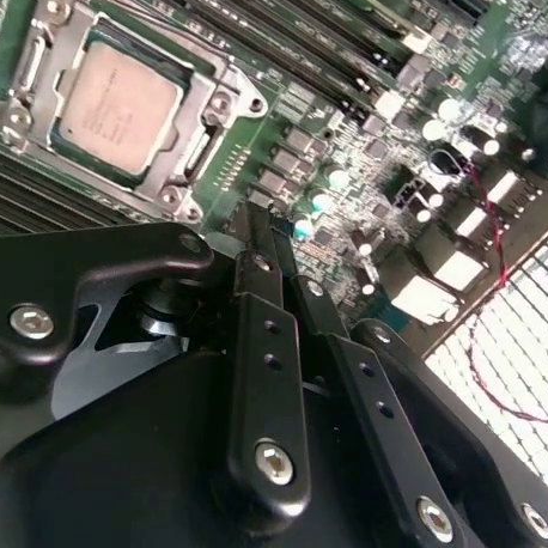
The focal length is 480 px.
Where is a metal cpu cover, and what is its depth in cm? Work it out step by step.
Pixel: (158, 129)
Edges: (22, 56), (218, 149)
Apparent span = sqrt((218 - 22)**2 + (149 - 56)**2) = 217 px
Actual span ~ 8.3 cm
Distance = focal length * actual span / apparent span = 480 * 8.3 / 217 = 18.4 cm
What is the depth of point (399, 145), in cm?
19.9
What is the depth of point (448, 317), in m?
0.204
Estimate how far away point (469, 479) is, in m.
0.088
